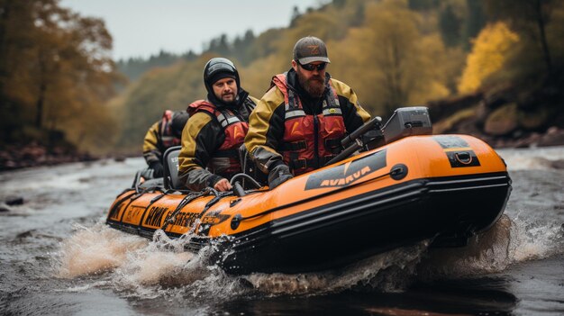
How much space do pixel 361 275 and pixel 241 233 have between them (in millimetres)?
899

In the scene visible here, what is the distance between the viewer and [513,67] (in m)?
25.7

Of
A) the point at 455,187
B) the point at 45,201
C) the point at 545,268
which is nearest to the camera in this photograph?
the point at 455,187

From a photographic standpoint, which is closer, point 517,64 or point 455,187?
point 455,187

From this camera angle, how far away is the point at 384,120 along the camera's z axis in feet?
103

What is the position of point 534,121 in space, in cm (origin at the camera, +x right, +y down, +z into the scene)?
(948, -135, 2359)

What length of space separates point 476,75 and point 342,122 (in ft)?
111

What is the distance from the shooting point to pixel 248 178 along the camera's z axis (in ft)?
16.8

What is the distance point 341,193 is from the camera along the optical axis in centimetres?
403

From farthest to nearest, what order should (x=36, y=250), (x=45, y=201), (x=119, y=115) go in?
(x=119, y=115) > (x=45, y=201) > (x=36, y=250)

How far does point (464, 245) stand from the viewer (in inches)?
165

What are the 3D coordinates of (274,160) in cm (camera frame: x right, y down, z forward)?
(-6, 2, 485)

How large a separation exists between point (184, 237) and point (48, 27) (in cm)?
2904

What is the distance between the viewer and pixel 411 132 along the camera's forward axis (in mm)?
4203

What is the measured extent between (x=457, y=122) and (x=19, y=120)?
20471 mm

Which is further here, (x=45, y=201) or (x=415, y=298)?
(x=45, y=201)

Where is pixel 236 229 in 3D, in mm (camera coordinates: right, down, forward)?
(-328, 513, 4535)

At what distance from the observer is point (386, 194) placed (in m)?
3.87

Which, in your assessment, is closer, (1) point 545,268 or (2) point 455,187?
(2) point 455,187

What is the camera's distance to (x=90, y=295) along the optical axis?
4.88 meters

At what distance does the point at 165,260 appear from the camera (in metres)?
5.10

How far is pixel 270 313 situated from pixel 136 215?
117 inches

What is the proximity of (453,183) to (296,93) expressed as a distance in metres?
1.67
